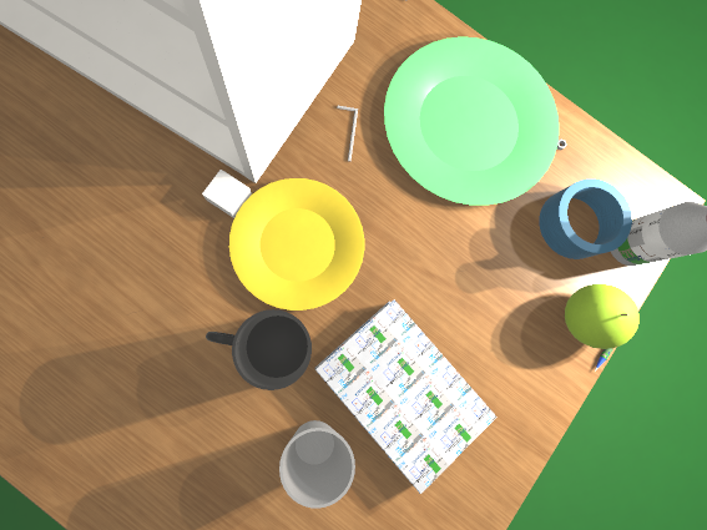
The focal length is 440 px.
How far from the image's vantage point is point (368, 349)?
535 millimetres

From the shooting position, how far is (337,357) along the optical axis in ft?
1.737

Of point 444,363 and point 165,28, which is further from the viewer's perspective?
point 444,363

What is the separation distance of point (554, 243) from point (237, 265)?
418 millimetres

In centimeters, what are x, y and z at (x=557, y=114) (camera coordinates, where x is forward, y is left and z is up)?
(63.0, -28.7, 21.2)

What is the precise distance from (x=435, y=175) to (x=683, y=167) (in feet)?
4.309

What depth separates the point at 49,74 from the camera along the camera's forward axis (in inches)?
22.47

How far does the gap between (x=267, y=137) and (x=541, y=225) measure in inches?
15.11

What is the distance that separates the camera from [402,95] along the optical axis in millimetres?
611

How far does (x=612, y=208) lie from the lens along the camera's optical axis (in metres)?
0.599

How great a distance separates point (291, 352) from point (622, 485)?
1236 mm

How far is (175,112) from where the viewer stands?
0.568m

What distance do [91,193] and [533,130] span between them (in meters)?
0.601

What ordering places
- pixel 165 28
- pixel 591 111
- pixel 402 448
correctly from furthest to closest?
pixel 591 111 > pixel 402 448 > pixel 165 28

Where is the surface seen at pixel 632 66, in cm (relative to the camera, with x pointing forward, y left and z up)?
(151.0, -93.5, 66.5)

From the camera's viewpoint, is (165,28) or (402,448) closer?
(165,28)

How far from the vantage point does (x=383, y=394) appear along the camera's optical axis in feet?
1.736

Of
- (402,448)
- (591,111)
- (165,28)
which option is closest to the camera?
(165,28)

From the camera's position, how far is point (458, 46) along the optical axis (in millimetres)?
631

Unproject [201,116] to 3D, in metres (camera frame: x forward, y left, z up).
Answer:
(0.571, 0.201, 0.194)

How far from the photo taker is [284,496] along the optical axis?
1.733 ft

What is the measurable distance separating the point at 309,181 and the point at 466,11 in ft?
4.045

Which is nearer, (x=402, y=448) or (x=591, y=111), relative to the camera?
(x=402, y=448)
